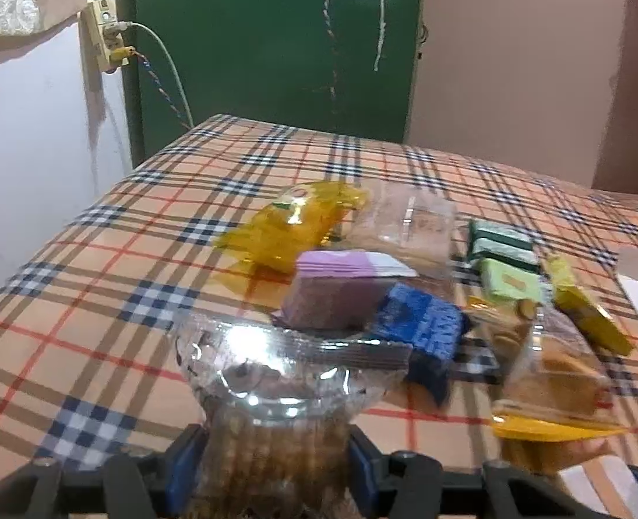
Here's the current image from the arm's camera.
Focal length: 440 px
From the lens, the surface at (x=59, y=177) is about 70.9 cm away.
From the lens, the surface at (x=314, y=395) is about 13.0 cm away.
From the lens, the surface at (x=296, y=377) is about 13.3 cm away.
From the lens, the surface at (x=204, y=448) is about 11.3 cm away.
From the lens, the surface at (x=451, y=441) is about 18.5 cm away.
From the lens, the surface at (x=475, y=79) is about 145.7 cm away.
